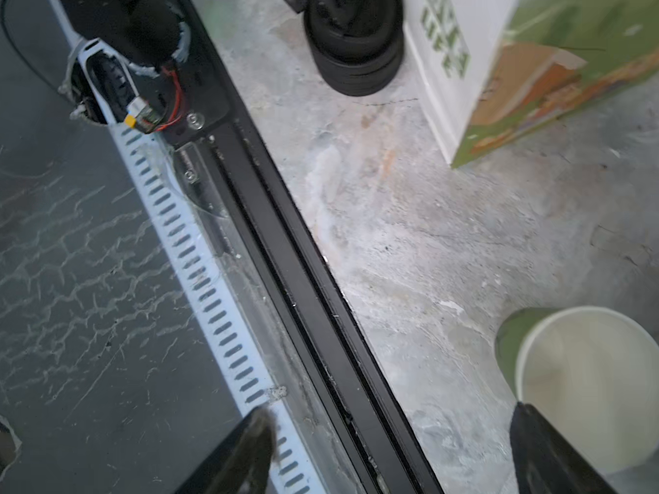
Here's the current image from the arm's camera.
measured depth of the spot at (8,334) = 38.3 cm
the spot at (371,91) depth from viewpoint = 31.9 cm
the spot at (437,230) depth value = 30.4 cm
straight-line distance the spot at (301,409) to the spot at (8,334) = 29.6 cm
distance camera to the spot at (153,262) = 35.7 cm
camera proximity the spot at (488,247) vs the spot at (256,152) = the spot at (488,247)
